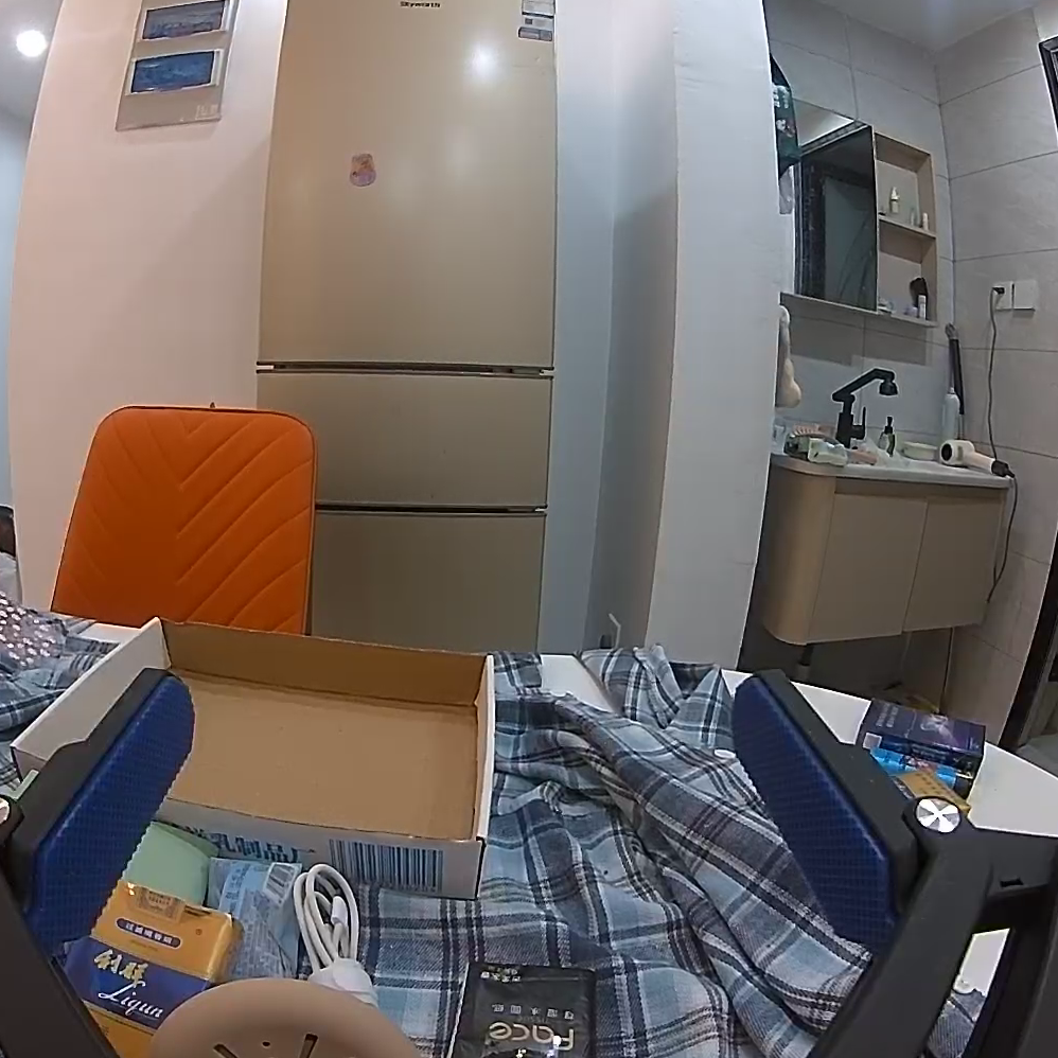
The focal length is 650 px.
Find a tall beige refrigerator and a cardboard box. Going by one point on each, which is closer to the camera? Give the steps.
Tall beige refrigerator: pixel (412, 155), depth ≈ 102.9 cm
Cardboard box: pixel (342, 753), depth ≈ 35.7 cm
Depths: 35.7 < 102.9
Closer: cardboard box
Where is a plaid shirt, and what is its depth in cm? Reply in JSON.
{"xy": [636, 858], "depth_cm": 26.9}
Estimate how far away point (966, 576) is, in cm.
130.7
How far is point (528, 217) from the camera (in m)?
1.062
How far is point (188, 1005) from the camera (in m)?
0.124
